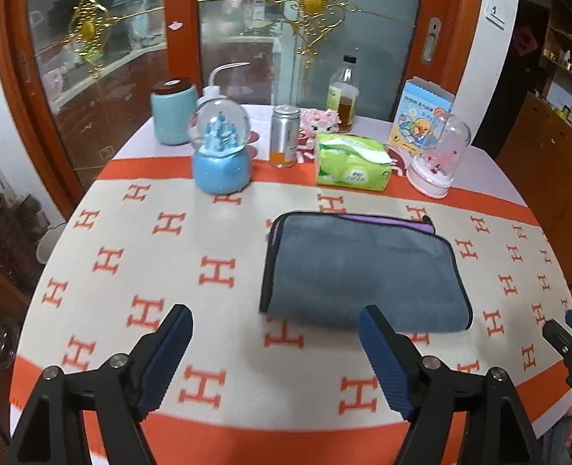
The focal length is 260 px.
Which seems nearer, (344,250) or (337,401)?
(337,401)

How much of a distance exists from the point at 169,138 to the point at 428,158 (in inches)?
21.41

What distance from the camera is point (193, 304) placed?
0.297 m

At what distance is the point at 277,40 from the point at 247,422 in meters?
0.815

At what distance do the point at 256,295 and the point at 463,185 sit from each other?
0.575 metres

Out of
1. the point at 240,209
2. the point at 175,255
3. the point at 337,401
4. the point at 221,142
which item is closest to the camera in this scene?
the point at 337,401

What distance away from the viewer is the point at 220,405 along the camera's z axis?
224 millimetres

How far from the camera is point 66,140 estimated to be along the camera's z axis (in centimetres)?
77.6

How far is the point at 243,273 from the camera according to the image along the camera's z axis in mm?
334

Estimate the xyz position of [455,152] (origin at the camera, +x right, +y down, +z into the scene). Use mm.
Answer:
(333, -158, 414)

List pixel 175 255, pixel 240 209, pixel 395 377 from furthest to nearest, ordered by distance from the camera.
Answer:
pixel 240 209, pixel 175 255, pixel 395 377

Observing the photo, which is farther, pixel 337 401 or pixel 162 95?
pixel 162 95

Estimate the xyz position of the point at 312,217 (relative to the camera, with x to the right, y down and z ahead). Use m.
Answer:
(0.041, -0.023, 0.396)

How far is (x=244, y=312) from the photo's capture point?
0.299 meters

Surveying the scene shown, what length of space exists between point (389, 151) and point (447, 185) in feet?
0.594

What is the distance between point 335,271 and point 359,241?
6.9 cm

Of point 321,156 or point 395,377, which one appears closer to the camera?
point 395,377

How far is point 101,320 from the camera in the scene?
26.1 centimetres

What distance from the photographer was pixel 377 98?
71.5 cm

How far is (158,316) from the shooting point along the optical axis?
0.280 m

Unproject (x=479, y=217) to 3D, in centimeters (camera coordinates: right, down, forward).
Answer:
(44.2, -3.9, 47.2)

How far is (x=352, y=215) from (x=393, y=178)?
176 millimetres

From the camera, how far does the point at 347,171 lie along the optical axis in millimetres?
432
